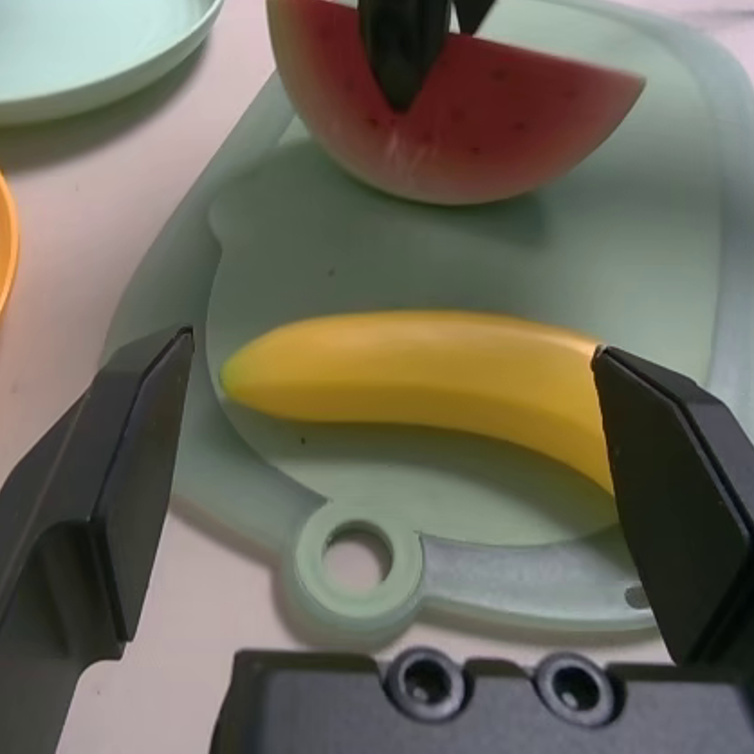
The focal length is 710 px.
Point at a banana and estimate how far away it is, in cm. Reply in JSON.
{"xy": [502, 376], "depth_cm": 19.5}
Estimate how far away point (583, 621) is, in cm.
18.4
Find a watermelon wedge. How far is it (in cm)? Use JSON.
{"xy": [505, 118], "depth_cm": 24.1}
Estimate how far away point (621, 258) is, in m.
0.262
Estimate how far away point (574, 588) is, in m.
0.189
